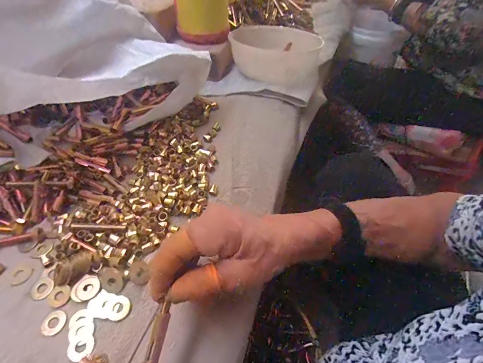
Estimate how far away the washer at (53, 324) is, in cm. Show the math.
Endpoints: (62, 310), (45, 336)
Real size ≈ 2.7 cm
Size in the image = √((62 - 45)² + (336 - 310)²) = 31 px
Focal length ≈ 270 px
Depth = focal length · real size / size in the image = 270 · 2.7 / 31 = 23.5 cm
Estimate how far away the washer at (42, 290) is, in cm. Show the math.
Endpoints: (51, 279), (32, 299)
Real size ≈ 2.6 cm
Size in the image = √((51 - 32)² + (299 - 279)²) = 28 px
Depth = focal length · real size / size in the image = 270 · 2.6 / 28 = 25.1 cm
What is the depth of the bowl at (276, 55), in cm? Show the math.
Endpoints: (227, 37), (320, 52)
Real size ≈ 16.8 cm
Size in the image = √((320 - 227)² + (52 - 37)²) = 94 px
Depth = focal length · real size / size in the image = 270 · 16.8 / 94 = 48.3 cm
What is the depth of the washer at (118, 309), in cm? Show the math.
Endpoints: (118, 295), (118, 321)
Real size ≈ 2.3 cm
Size in the image = 321 - 295 = 26 px
Depth = focal length · real size / size in the image = 270 · 2.3 / 26 = 23.9 cm
